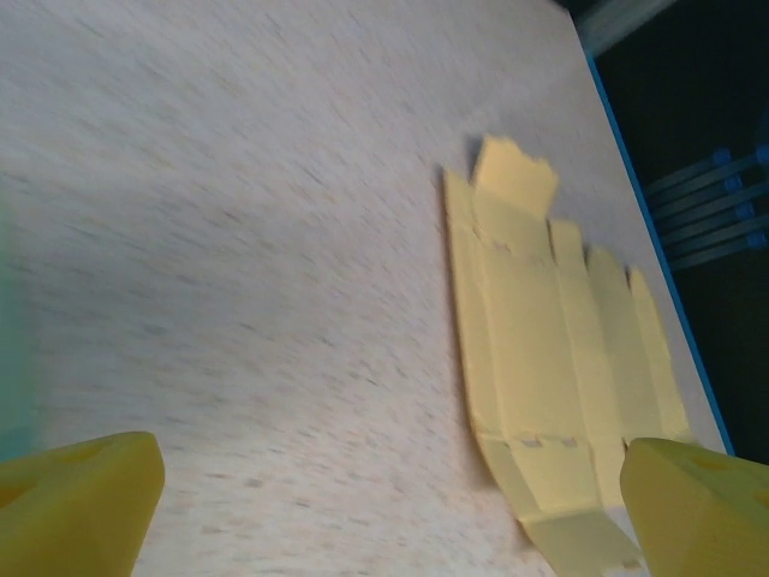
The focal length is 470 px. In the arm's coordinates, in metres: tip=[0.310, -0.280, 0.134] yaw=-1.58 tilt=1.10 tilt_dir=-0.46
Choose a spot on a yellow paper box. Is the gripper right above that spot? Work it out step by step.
Yellow paper box: pixel (541, 362)
Spot straight below the gripper: (189, 485)
Offset right in the picture ≈ 0.238 m
Offset up in the picture ≈ 0.094 m
Picture right, in the arm's axes = (cos(yaw), sin(yaw)) = (cos(-1.58), sin(-1.58)) = (-0.009, -1.000)
Picture up, in the arm's axes = (-sin(yaw), cos(yaw)) = (1.000, -0.009)
Move = offset right × picture right + offset up × picture up = 0.238 × (-0.009, -1.000) + 0.094 × (1.000, -0.009) = (0.092, -0.239) m
New position = tip + move = (0.310, -0.280) + (0.092, -0.239) = (0.402, -0.519) m
Distance to move = √(0.092² + (-0.239)²) = 0.256 m
Lined up (within 0.02 m)? 0.256 ≥ 0.02, so no
